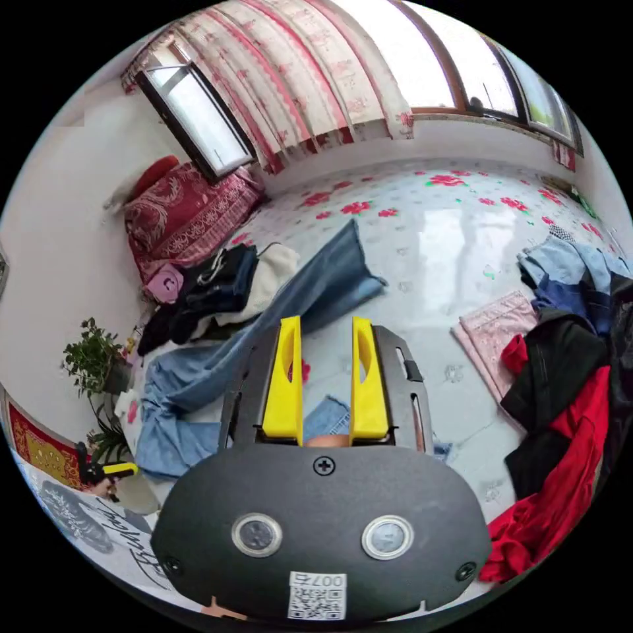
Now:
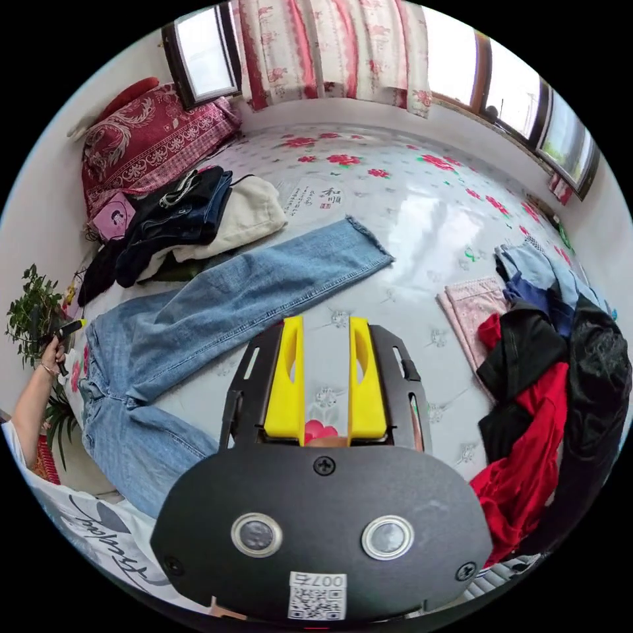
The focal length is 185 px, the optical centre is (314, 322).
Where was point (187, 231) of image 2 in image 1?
[223, 302]
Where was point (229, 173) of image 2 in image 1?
[253, 247]
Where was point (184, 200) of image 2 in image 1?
[216, 278]
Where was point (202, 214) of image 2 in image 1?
[232, 289]
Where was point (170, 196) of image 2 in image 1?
[205, 275]
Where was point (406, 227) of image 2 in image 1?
[416, 264]
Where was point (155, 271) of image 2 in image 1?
[203, 332]
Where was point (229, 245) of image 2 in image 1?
[259, 310]
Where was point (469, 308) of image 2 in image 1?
[490, 334]
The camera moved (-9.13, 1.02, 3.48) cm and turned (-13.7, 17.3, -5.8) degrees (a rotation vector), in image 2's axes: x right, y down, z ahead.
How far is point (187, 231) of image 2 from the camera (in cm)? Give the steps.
Same point in image 1: (223, 302)
Lens distortion: too large to triangulate
Estimated depth ≈ 31.9 cm
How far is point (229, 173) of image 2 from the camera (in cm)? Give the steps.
Same point in image 1: (253, 247)
Lens distortion: too large to triangulate
Estimated depth ≈ 39.4 cm
